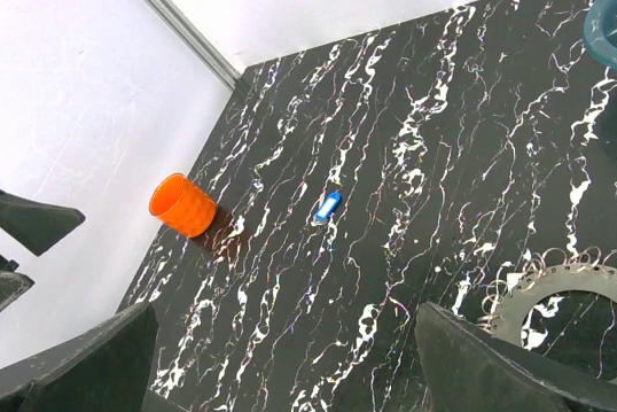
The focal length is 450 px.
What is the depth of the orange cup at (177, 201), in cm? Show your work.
True span ≈ 11.4 cm
Edge pixels: (157, 188), (210, 223)
Span in the image = √((210 - 157)² + (223 - 188)²) = 64 px
Depth = focal length · true span / span in the image = 450 · 11.4 / 64 = 80.2 cm
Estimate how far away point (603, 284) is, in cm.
38.8
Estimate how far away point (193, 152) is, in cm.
101.0
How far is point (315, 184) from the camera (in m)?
0.681
